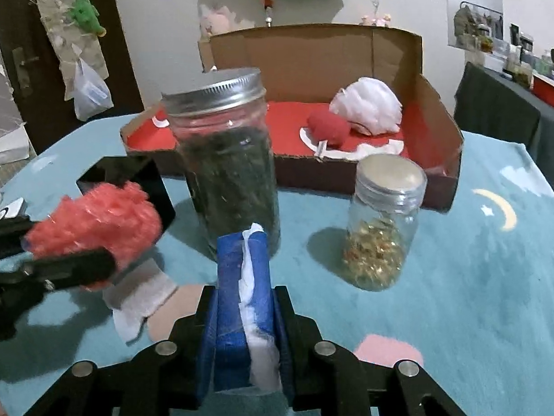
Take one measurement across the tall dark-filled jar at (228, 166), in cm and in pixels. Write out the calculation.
Real size: about 5.2 cm
Edges: (185, 177), (273, 155)
Size in pixels = sqrt((273 - 185)^2 + (177 - 155)^2) = 91 px
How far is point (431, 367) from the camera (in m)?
0.12
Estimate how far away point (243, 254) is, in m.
0.12
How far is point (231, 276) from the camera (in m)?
0.12
